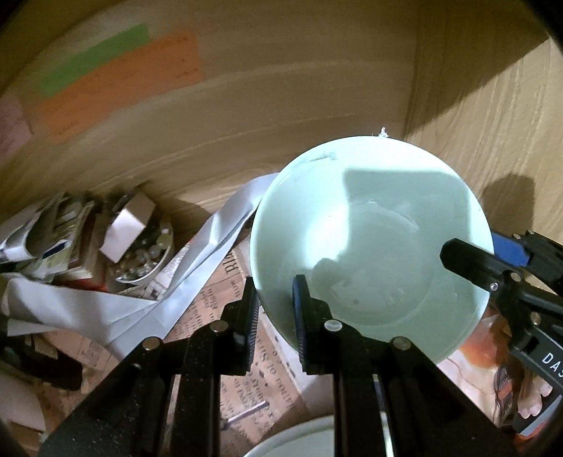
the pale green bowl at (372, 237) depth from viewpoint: 6.2 inches
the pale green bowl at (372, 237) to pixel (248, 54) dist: 8.5 inches
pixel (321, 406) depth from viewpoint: 5.9 inches
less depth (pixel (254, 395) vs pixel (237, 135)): Pixel (254, 395)
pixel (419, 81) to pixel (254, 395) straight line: 18.8 inches
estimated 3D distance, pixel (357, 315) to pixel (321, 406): 4.0 inches
